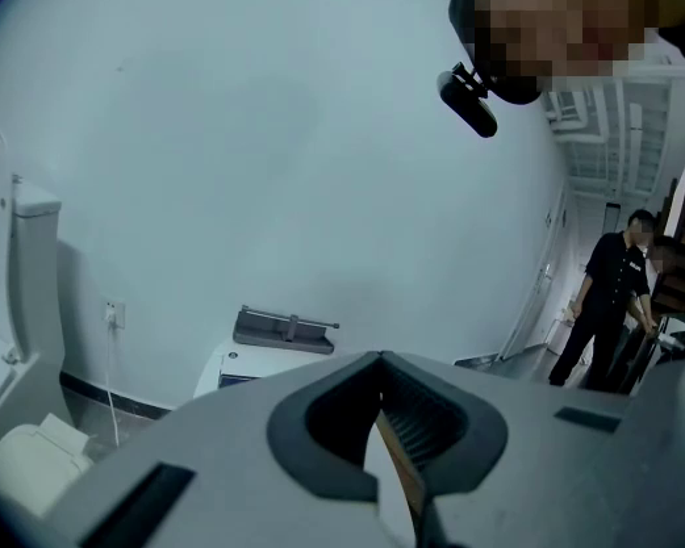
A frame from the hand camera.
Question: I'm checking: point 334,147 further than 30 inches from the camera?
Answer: no

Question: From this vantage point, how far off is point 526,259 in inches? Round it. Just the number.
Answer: 46

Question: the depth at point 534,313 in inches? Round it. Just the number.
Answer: 62

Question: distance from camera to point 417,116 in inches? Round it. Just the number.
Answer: 20

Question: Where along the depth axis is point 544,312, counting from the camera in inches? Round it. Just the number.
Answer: 74

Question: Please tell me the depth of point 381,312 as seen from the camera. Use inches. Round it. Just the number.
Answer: 28

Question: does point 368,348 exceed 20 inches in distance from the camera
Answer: yes

